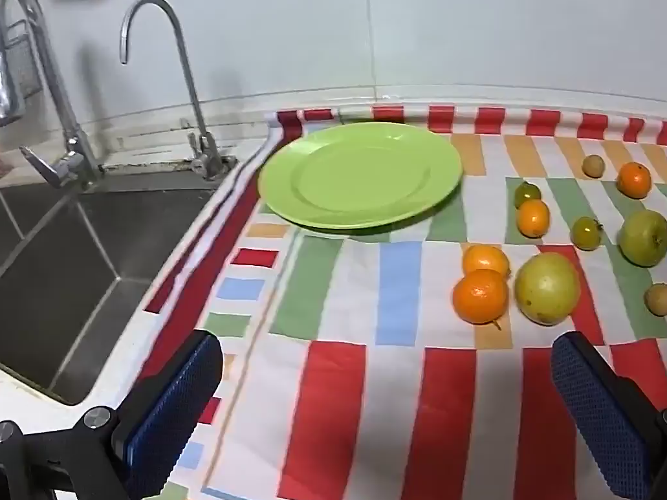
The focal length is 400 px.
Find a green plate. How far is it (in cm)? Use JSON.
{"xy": [349, 176], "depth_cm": 44.0}
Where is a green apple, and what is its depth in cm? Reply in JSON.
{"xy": [644, 240], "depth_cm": 28.4}
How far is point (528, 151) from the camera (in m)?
0.475
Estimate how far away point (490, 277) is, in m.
0.266
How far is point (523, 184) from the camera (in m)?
0.374
